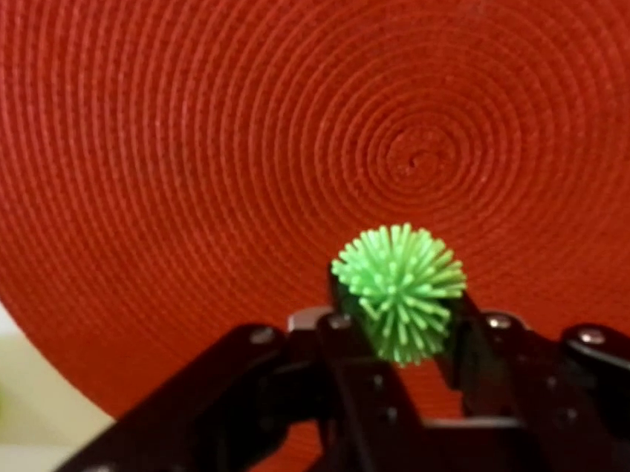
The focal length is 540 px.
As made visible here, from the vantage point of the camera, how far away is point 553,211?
20.7 centimetres

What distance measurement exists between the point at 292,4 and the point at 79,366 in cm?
18.2

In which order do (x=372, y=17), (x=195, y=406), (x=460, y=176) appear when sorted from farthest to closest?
(x=460, y=176), (x=372, y=17), (x=195, y=406)

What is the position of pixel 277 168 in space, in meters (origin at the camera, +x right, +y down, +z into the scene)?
(-0.014, -0.025, 0.203)

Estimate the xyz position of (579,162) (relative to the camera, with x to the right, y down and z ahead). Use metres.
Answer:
(0.094, -0.026, 0.199)

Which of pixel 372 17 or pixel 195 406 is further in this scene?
pixel 372 17

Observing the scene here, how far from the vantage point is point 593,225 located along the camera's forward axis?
0.209 metres

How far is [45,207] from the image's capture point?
0.215m

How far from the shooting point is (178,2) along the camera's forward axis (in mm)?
182

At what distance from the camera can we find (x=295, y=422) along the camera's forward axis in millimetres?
123

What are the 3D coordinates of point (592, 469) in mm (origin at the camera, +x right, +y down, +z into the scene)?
(38, 32, 76)

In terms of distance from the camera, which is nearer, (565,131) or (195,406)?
(195,406)

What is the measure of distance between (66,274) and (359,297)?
0.473ft

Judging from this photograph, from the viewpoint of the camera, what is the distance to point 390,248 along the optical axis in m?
0.151

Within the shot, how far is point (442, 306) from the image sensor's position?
0.142 m

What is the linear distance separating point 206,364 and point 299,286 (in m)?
0.117

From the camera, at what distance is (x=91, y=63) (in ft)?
0.626

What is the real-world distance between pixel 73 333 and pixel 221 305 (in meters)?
0.071

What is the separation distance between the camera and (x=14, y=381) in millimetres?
255

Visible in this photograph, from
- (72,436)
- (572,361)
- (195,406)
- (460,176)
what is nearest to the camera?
(195,406)

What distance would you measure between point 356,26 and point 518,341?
0.379 feet

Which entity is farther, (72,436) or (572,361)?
(72,436)

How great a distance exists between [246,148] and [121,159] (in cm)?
4.8
